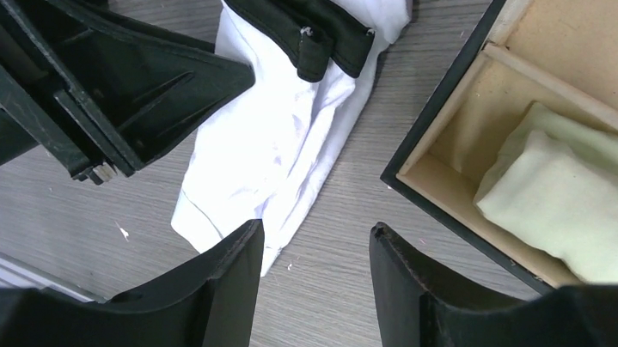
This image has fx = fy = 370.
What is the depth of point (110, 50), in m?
0.160
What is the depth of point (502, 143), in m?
0.173
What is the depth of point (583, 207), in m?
0.124
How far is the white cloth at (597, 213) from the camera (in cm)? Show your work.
Actual size ≈ 3.7 cm
Endpoints: (569, 268), (617, 176)
Apparent size = √((617 − 569)² + (268 − 176)²) = 104 px
Distance = focal length × actual size / apparent size = 370 × 3.7 / 104 = 13.2 cm
